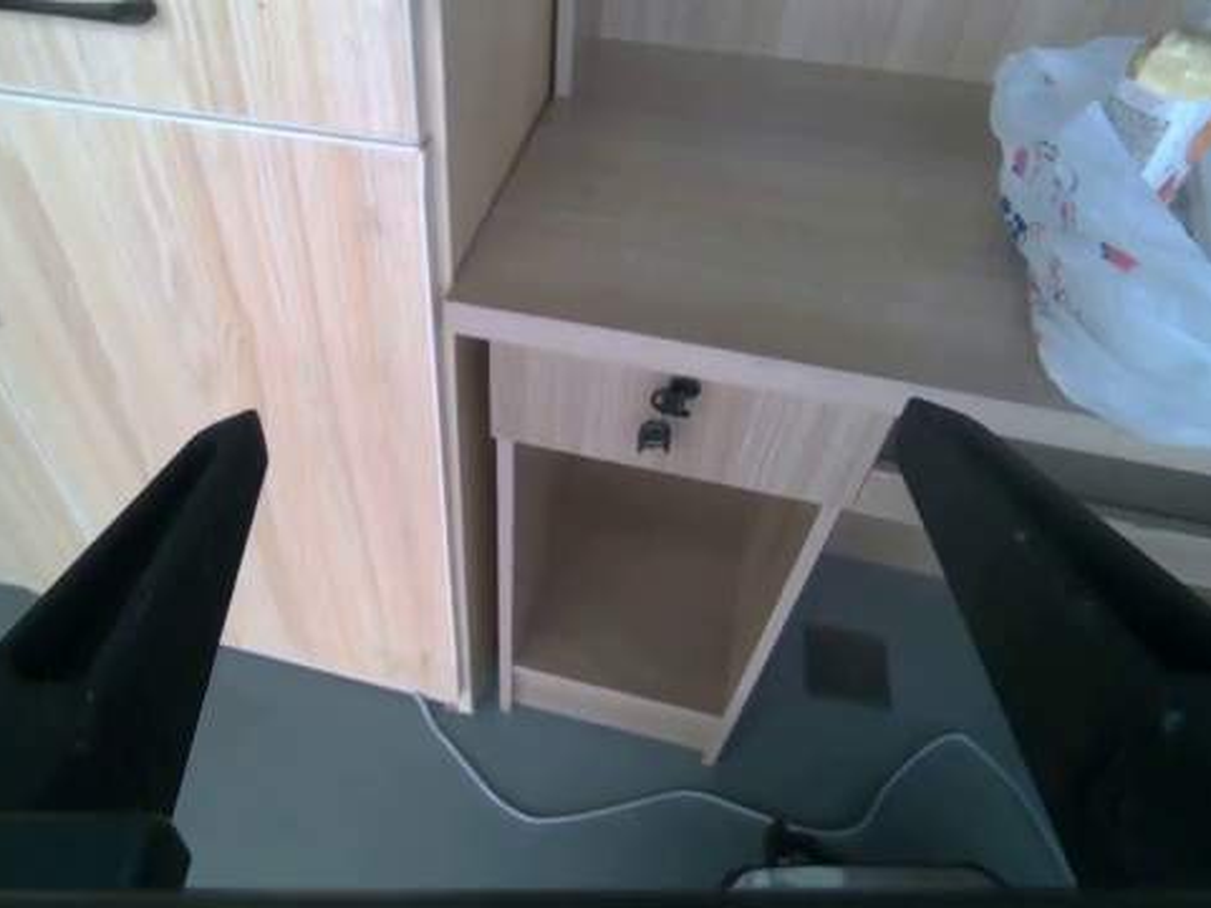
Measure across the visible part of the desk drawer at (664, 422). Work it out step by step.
Actual size: about 27.5 cm
Edges: (493, 389), (872, 463)
Size in the image = sqrt((872 - 493)^2 + (463 - 389)^2) = 386 px
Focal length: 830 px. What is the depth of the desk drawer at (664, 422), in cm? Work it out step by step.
Depth = focal length * actual size / size in the image = 830 * 27.5 / 386 = 59.1 cm
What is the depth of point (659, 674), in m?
0.967
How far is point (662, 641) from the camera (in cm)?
99.3
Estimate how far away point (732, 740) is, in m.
1.022
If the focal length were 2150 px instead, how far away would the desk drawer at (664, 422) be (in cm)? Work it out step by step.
Depth = focal length * actual size / size in the image = 2150 * 27.5 / 386 = 153.2 cm
